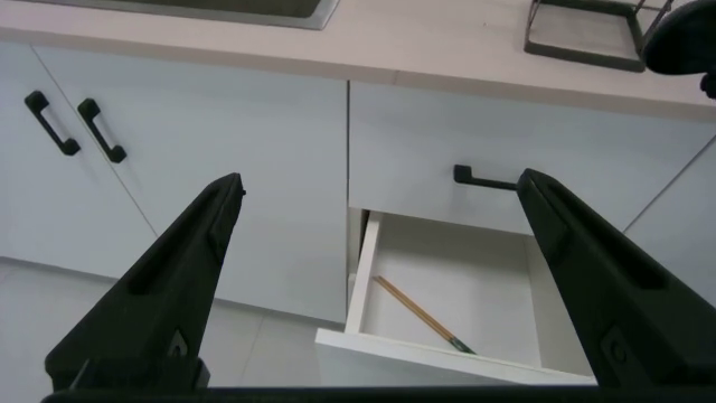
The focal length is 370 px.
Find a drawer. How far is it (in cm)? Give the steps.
Pixel: (615, 155)
Edge pixels: (351, 147), (667, 184)
Apparent size = sqrt((667 - 351)^2 + (184 - 147)^2) = 318 px
Real size ≈ 34.9 cm
Depth = focal length * real size / apparent size = 370 * 34.9 / 318 = 40.6 cm
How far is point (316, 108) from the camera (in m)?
0.39
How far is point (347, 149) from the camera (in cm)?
43.5
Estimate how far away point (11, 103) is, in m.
0.47
